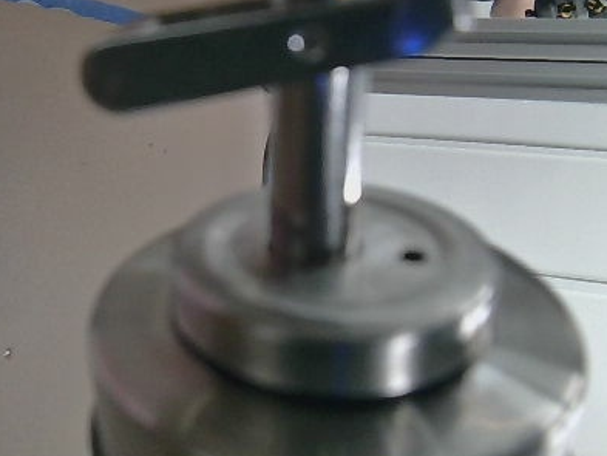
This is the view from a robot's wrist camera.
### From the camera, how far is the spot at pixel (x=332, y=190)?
0.128 metres.

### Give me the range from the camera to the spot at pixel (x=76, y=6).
0.355 metres.

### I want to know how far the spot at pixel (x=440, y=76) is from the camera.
0.575 metres.

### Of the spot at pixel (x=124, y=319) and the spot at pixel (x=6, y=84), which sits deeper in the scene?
The spot at pixel (x=6, y=84).

